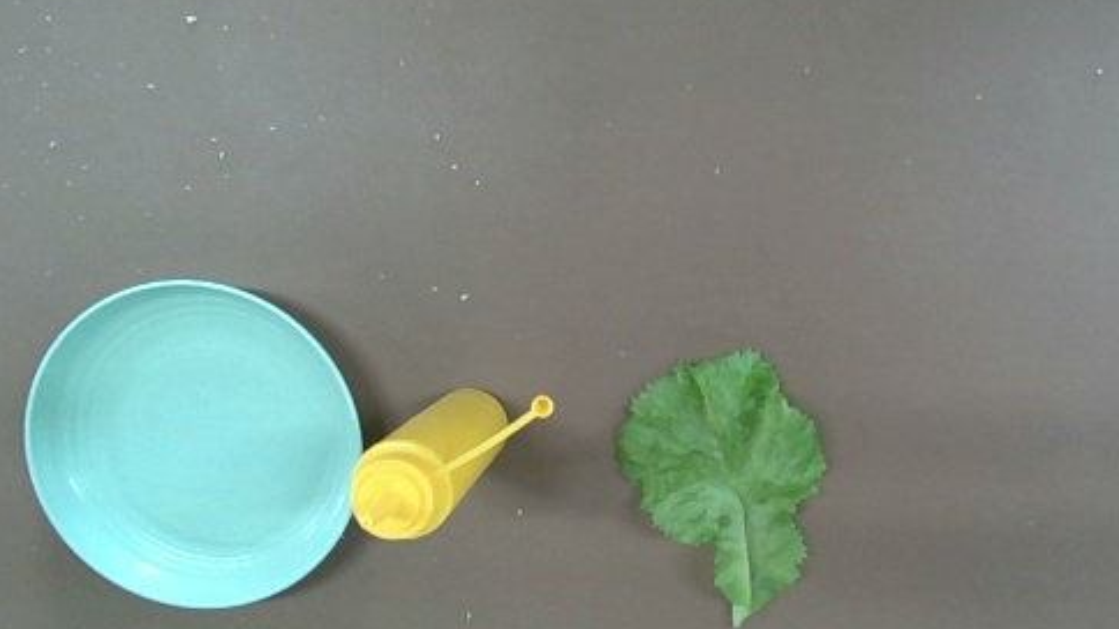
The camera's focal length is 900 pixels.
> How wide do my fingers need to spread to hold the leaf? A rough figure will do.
110 millimeters
